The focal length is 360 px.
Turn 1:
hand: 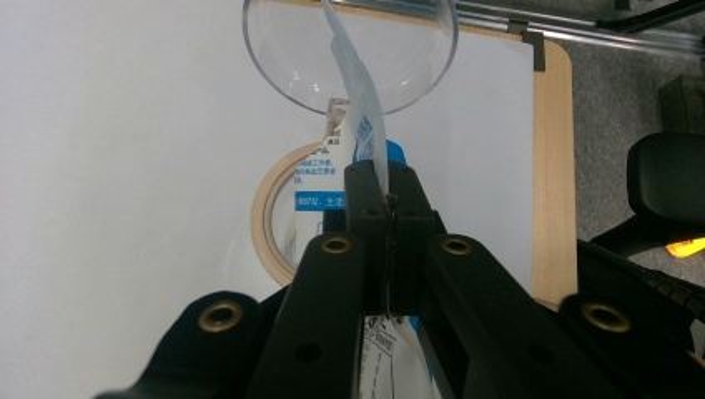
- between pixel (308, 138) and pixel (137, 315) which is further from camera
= pixel (308, 138)
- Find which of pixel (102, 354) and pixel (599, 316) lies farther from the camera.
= pixel (102, 354)
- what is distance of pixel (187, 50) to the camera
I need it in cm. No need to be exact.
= 30
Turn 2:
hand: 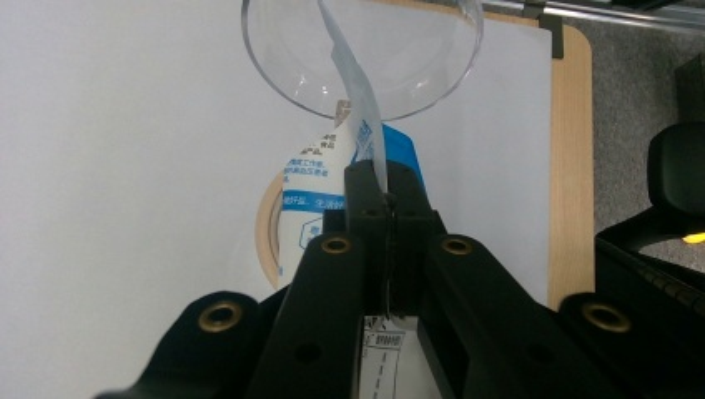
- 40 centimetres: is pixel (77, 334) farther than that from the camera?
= no
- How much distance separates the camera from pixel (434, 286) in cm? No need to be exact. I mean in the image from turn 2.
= 7
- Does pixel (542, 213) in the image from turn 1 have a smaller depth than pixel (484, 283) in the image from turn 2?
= no
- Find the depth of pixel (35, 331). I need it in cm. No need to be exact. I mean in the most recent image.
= 23
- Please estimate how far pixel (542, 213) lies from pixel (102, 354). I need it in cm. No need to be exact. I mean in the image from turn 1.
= 34
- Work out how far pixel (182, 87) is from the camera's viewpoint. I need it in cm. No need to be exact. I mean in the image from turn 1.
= 29
